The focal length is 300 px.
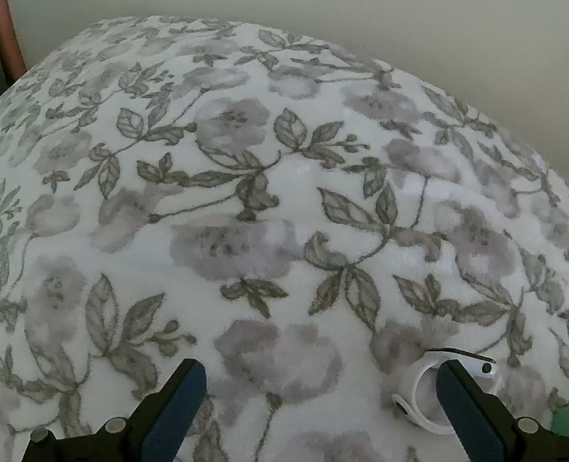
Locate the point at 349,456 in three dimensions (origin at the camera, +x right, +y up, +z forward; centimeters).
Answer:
(3.1, -11.4, 12.1)

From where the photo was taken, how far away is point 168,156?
21.4cm

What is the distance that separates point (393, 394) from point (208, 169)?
0.185 metres

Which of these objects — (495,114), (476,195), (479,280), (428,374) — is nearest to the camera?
(428,374)

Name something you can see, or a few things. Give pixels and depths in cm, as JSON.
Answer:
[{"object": "white smartwatch", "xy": [424, 399], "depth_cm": 13.6}, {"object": "floral bedspread", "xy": [246, 246], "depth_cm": 17.1}]

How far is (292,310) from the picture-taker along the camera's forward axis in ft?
0.527

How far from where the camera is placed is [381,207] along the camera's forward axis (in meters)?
0.196

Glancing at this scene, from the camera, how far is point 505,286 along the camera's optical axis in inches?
6.63

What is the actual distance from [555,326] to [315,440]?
0.203 metres

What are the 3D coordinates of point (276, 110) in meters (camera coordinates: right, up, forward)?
(-0.009, 0.102, 0.242)

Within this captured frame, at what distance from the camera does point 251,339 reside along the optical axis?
15.2 cm

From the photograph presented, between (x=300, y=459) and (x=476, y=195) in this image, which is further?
(x=476, y=195)

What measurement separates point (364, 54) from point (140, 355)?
36.8 centimetres

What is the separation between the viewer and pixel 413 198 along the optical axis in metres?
0.201

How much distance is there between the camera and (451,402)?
80mm

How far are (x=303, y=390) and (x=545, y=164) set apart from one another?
351 millimetres

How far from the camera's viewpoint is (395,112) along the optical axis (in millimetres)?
252

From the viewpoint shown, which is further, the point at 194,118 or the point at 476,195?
the point at 194,118
